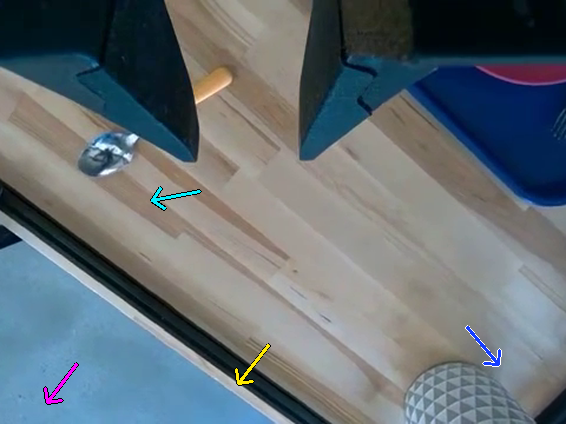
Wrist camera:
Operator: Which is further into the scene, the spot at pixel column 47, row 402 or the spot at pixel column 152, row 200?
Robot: the spot at pixel column 47, row 402
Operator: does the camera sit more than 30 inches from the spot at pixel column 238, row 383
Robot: no
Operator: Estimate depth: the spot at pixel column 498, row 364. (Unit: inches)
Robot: 19.6 inches
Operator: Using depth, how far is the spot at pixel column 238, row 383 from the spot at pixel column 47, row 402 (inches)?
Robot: 53.6 inches
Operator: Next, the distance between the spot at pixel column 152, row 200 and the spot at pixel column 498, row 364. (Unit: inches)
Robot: 19.1 inches
